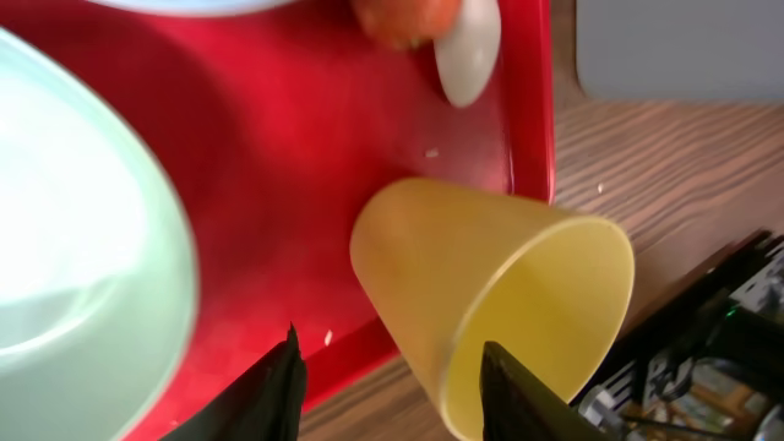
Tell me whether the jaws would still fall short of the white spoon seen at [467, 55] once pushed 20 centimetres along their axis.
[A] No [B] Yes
A
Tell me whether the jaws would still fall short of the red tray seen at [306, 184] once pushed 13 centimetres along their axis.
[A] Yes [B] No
B
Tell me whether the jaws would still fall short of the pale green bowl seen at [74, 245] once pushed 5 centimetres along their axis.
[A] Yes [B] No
B
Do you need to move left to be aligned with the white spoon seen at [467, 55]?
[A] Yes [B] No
B
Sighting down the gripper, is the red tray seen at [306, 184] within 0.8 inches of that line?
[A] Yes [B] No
B
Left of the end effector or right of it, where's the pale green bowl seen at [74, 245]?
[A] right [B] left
B
